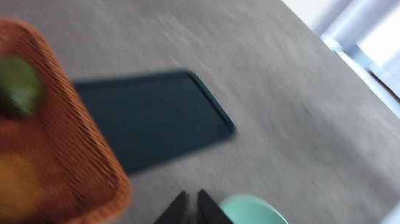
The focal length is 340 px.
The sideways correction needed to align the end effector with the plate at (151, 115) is 64 mm to the left.
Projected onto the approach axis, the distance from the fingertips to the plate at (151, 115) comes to 376 mm.
